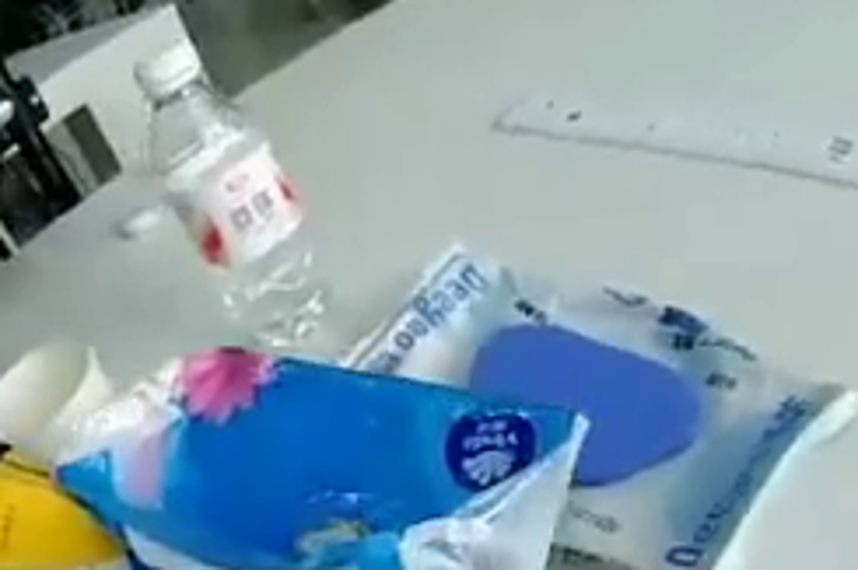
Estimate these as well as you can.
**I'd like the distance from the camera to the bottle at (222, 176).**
I'd estimate 0.347 meters.

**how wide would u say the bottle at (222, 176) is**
I'd estimate 0.053 meters.

